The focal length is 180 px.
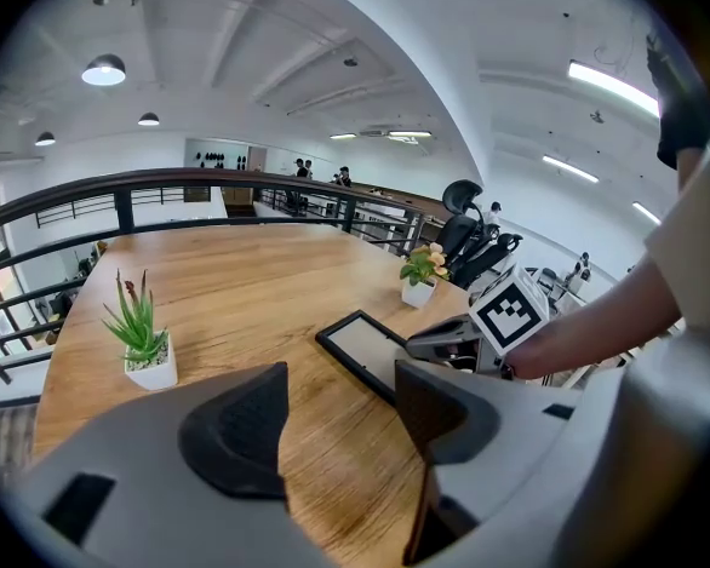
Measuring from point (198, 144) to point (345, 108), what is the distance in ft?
13.792

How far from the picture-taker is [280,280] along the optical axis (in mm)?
388

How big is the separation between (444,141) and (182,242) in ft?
18.318

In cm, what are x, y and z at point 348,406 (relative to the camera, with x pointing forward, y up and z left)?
(19.2, -14.3, 0.6)

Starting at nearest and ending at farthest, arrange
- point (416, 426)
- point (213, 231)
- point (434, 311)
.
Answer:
point (416, 426)
point (434, 311)
point (213, 231)

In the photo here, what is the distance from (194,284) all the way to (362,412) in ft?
1.221

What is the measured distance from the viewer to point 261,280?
0.367m

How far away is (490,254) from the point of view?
134.0cm

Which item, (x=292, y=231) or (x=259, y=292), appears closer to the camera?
(x=259, y=292)

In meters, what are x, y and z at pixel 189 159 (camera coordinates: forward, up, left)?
(3.286, 3.468, 4.563)

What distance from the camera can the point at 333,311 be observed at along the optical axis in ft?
1.123

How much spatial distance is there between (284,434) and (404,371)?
0.155m

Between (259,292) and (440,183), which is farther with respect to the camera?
(440,183)

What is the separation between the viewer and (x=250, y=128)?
367.5 cm

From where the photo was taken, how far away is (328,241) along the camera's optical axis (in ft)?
2.379

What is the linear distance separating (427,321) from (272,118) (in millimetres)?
6477

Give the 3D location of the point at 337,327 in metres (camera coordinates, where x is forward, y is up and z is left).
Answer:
(0.293, -0.071, 0.028)

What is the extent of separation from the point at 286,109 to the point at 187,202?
390.1cm

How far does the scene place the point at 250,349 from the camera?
21.9 cm

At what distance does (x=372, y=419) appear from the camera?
0.603 ft

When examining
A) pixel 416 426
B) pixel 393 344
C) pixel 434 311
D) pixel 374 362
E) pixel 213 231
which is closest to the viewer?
pixel 416 426

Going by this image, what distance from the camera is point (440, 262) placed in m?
0.388

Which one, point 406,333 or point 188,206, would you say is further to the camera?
point 188,206
